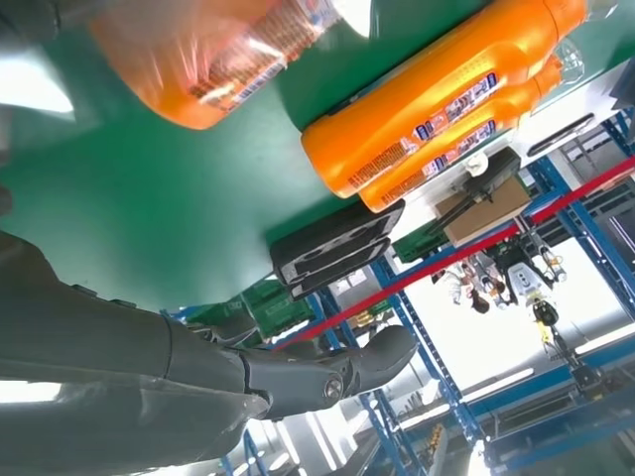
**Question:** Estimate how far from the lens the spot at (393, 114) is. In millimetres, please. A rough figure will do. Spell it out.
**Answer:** four hundred millimetres

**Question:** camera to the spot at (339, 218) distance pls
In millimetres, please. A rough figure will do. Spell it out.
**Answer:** seven hundred seventy-five millimetres

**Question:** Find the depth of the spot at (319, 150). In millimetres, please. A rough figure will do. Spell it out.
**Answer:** four hundred nineteen millimetres

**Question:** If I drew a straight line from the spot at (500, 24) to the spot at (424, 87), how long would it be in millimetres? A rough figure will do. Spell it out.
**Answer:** seventy-seven millimetres

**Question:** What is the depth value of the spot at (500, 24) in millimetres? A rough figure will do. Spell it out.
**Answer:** three hundred sixty-five millimetres

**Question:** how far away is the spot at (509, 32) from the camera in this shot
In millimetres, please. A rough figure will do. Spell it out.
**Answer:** three hundred sixty-three millimetres

